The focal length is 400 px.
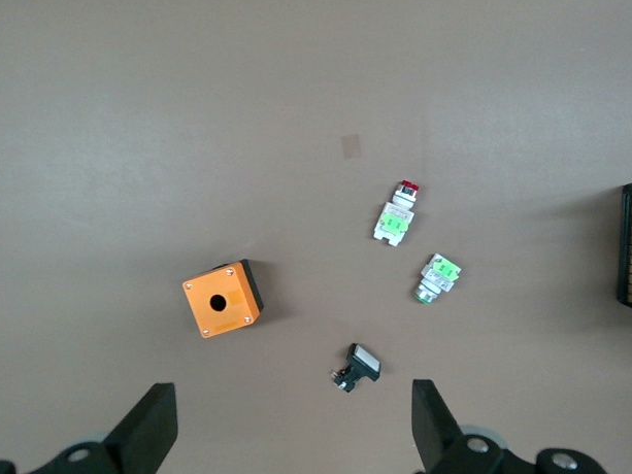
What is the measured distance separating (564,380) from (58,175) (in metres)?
0.762

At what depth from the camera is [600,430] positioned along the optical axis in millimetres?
547

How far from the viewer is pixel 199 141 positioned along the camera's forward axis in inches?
21.31

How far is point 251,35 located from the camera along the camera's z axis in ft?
1.702

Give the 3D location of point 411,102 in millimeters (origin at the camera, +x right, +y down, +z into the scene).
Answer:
(124, -174, 513)

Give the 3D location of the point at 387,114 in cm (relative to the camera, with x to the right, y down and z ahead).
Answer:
(9.2, -15.9, 51.7)

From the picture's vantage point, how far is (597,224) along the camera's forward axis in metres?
0.513

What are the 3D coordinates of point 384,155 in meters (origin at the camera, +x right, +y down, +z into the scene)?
(0.089, -0.108, 0.524)

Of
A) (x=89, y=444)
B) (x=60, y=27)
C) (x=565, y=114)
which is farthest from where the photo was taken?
(x=60, y=27)

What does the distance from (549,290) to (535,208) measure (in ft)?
0.368

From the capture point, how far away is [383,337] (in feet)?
1.821

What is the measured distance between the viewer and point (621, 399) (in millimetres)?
539

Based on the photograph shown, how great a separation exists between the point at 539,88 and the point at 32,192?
701mm

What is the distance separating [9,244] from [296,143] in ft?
1.454

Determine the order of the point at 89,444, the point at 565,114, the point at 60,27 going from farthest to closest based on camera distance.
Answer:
1. the point at 60,27
2. the point at 565,114
3. the point at 89,444

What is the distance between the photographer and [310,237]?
546mm

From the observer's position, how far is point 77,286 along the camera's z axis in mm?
582

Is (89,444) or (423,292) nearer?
(89,444)

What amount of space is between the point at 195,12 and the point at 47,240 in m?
0.380

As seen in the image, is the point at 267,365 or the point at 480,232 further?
the point at 267,365

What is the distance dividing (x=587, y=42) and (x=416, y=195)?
27.9 cm

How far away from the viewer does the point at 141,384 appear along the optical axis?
594mm

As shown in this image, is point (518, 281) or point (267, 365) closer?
point (518, 281)
